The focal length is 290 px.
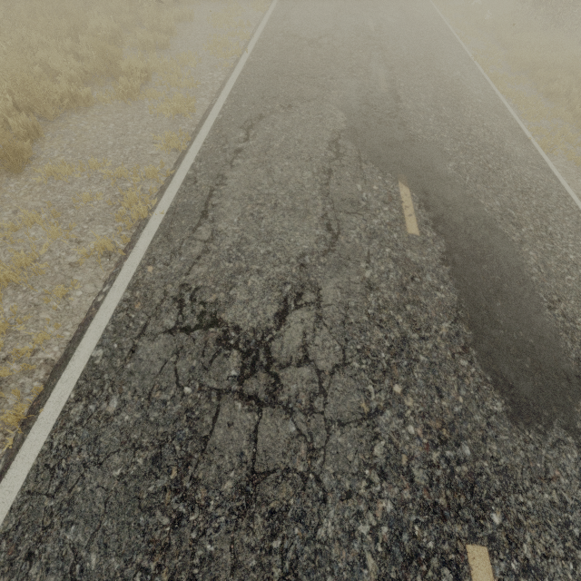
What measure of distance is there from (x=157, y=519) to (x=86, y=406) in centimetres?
114

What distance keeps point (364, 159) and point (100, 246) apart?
14.7 ft

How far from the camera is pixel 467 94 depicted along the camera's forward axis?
7.89 m

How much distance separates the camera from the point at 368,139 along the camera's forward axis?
18.7 ft

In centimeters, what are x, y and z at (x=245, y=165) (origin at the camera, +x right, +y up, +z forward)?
(-75, 207, 483)

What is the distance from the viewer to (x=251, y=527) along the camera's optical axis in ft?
7.19

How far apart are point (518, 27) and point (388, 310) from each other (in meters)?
18.0

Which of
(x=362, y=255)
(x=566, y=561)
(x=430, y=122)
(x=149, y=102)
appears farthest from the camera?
(x=430, y=122)

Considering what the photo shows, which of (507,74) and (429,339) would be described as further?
(507,74)

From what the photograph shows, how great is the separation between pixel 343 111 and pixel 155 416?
665cm

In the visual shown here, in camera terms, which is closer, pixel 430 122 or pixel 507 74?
pixel 430 122

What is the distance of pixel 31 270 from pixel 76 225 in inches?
32.5

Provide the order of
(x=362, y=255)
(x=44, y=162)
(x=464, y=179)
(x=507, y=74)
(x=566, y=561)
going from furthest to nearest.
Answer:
(x=507, y=74) → (x=464, y=179) → (x=44, y=162) → (x=362, y=255) → (x=566, y=561)

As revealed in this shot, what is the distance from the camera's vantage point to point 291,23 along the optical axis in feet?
31.5

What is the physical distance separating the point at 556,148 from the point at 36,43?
11859 mm

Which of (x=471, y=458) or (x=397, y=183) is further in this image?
(x=397, y=183)

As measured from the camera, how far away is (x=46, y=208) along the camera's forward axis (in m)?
4.05

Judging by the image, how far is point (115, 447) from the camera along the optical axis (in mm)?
2418

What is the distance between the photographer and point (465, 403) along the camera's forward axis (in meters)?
2.92

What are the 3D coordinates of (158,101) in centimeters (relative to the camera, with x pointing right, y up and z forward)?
(-277, 397, 609)

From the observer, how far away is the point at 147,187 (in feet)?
14.7

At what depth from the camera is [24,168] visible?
4453 millimetres

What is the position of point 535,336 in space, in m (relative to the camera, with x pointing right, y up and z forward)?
(2.96, -0.56, 3.52)
